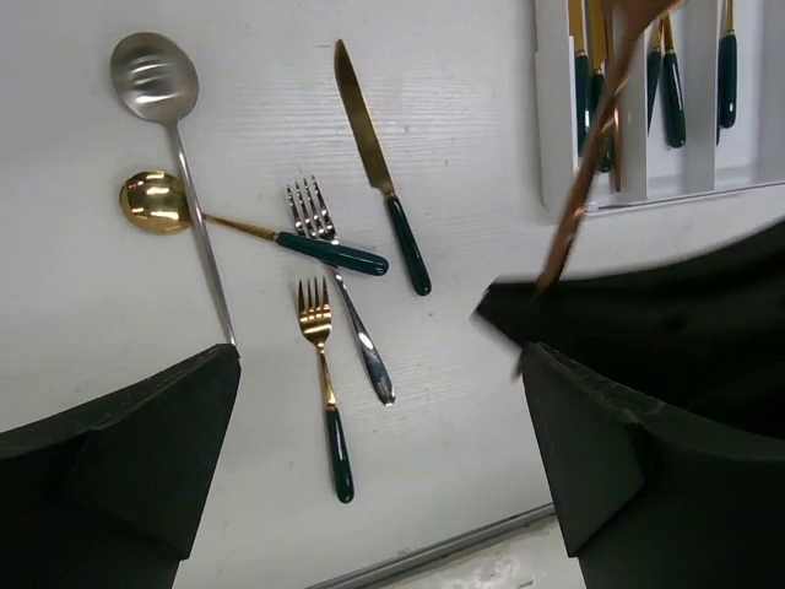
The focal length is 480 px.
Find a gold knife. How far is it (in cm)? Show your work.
Pixel: (366, 140)
Opposite edges: (334, 53), (423, 295)
Size in pixels = sqrt((423 - 334)**2 + (295 - 53)**2) = 258 px
Actual size ~ 18.8 cm
Distance from the camera = focal length * actual size / size in pixels = 480 * 18.8 / 258 = 35.0 cm
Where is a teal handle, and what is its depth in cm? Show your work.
Pixel: (358, 260)
Opposite edges: (278, 238), (386, 268)
Size in pixels = sqrt((386 - 278)**2 + (268 - 238)**2) = 112 px
Actual size ~ 8.2 cm
Distance from the camera = focal length * actual size / size in pixels = 480 * 8.2 / 112 = 35.1 cm
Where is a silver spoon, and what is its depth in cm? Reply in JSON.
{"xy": [153, 74], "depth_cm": 28.6}
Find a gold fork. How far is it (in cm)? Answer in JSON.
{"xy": [314, 313], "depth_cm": 36.3}
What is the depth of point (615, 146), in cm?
41.7
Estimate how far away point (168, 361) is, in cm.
33.6
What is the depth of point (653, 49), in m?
0.42
